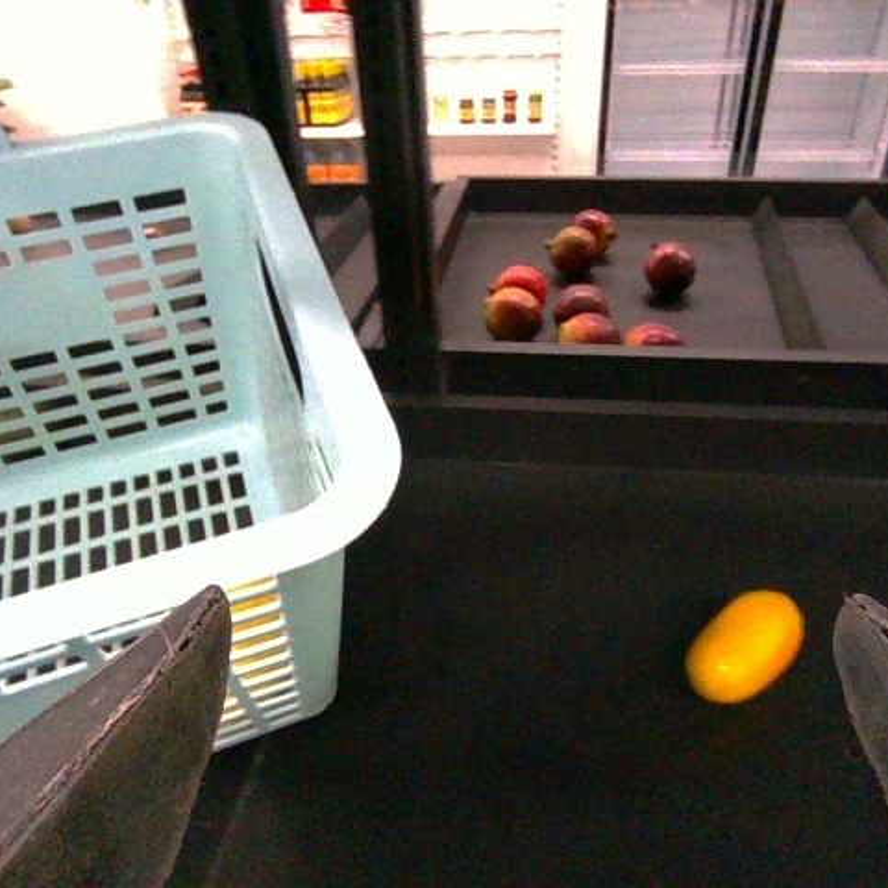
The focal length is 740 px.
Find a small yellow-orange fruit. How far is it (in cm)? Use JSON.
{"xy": [746, 644], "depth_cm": 53.3}
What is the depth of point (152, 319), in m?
0.419
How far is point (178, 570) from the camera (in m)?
0.190
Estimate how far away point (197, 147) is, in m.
0.376
